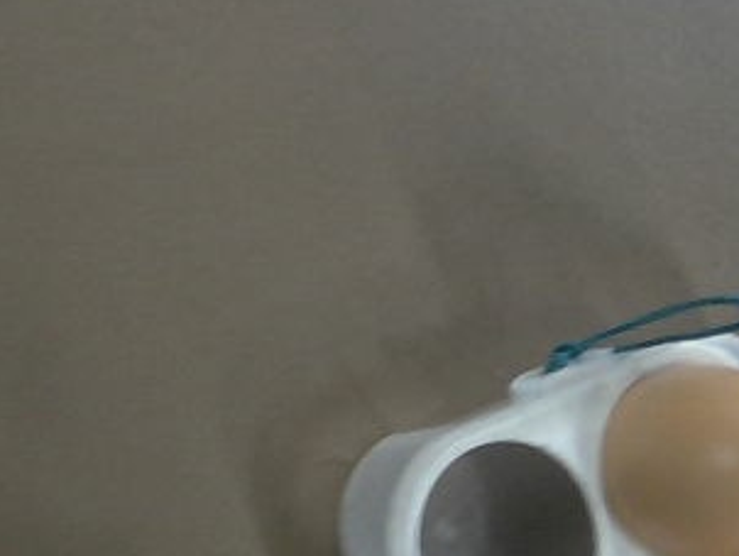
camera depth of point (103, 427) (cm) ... 23.8
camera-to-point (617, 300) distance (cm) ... 29.1
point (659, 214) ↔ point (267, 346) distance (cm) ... 11.2
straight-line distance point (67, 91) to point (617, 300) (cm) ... 14.4
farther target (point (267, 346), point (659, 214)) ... point (659, 214)
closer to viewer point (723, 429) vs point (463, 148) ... point (723, 429)
